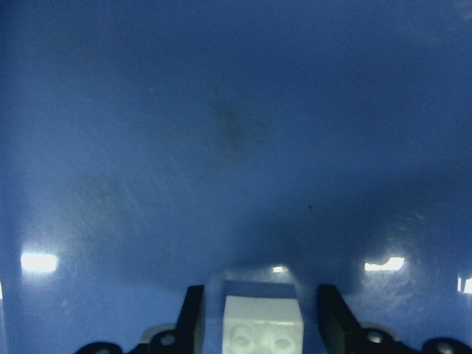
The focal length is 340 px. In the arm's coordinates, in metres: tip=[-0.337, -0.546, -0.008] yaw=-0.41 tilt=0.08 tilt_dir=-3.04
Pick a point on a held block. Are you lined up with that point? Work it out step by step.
Held block: pixel (263, 322)
Spot straight below the gripper: (264, 300)
Error right in the image ≈ -0.001 m
Error up in the image ≈ 0.004 m
Image right, in the arm's axes = (cos(yaw), sin(yaw)) = (cos(-0.41), sin(-0.41)) = (0.917, -0.399)
Image up, in the arm's axes = (-sin(yaw), cos(yaw)) = (0.399, 0.917)
Move = error right * image right + error up * image up = -0.001 * (0.917, -0.399) + 0.004 * (0.399, 0.917) = (0.001, 0.004) m
Goal = tip + move = (-0.337, -0.546) + (0.001, 0.004) = (-0.336, -0.542) m
Length of the move = sqrt(0.001^2 + 0.004^2) = 0.004 m
Lined up (within 0.02 m)? 0.004 < 0.02, so yes
